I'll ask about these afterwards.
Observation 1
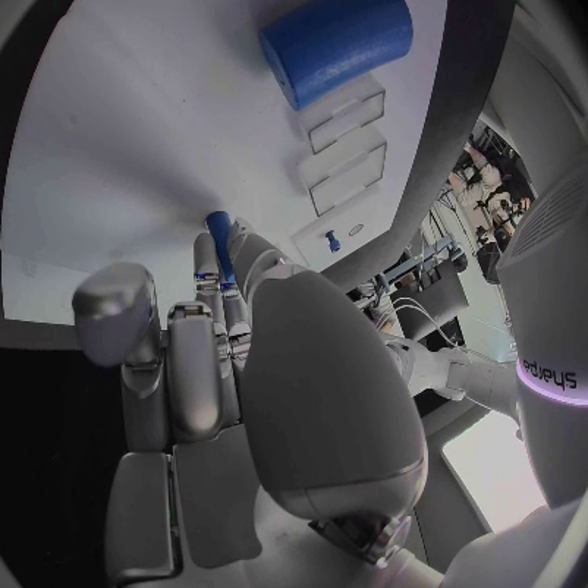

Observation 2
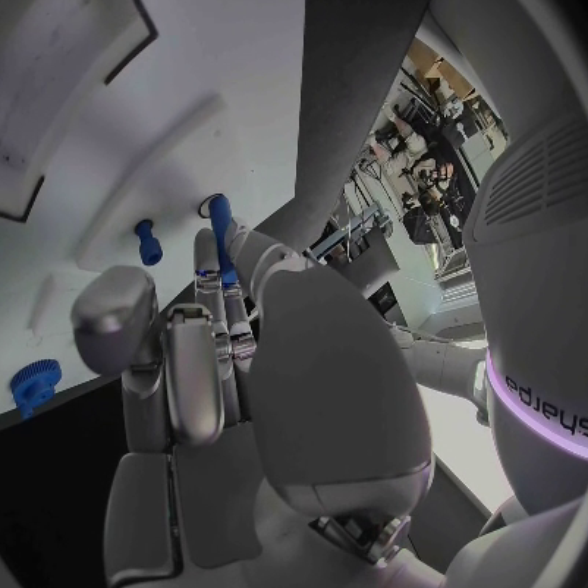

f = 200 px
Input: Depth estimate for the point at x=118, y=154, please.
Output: 5.6 cm
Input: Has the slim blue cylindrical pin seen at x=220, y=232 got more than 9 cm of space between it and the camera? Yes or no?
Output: Yes
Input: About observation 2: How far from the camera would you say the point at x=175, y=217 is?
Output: 11.5 cm
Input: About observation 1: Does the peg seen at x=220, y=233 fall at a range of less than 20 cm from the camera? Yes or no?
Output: Yes
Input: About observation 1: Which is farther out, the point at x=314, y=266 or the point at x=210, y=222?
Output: The point at x=314, y=266
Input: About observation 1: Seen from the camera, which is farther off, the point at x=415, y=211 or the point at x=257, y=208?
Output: The point at x=415, y=211
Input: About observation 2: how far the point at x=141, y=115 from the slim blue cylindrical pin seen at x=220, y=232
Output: 7.5 cm
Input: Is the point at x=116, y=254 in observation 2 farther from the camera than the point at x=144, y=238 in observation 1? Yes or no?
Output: No
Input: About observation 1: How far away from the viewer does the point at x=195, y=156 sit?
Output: 9.2 cm
